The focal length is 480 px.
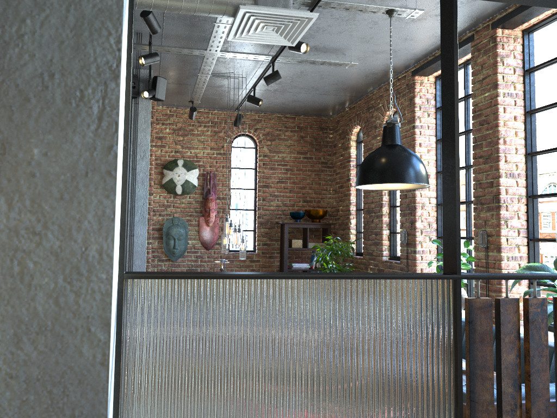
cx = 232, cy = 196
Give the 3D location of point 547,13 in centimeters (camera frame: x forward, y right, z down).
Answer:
(363, 238, -139)

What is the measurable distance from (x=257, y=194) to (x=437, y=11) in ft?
12.4

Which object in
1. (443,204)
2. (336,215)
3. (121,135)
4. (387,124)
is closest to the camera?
(121,135)

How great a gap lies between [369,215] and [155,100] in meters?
2.96

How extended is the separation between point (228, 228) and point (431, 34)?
109 inches

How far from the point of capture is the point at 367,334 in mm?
1014

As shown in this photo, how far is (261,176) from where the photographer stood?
23.4ft

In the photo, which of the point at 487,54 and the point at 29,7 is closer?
the point at 29,7

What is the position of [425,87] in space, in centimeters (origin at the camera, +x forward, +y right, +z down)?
(512, 205, -116)

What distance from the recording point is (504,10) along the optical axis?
381cm

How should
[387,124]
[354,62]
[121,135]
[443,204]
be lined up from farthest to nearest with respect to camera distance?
[354,62] > [387,124] > [443,204] > [121,135]

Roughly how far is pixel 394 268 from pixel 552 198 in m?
1.99

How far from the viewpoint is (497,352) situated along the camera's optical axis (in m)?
1.07

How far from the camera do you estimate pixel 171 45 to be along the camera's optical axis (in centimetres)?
471

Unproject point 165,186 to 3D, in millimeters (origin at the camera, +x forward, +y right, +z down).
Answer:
(6791, -955, -137)

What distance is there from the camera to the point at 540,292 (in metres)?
3.73

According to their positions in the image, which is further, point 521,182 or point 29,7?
point 521,182

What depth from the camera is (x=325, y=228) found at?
7.01 metres

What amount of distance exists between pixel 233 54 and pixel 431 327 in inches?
153

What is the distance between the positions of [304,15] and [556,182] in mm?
2320

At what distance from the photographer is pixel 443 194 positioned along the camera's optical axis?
1103 mm

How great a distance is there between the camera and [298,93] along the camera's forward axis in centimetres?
622

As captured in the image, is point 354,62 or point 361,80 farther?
point 361,80
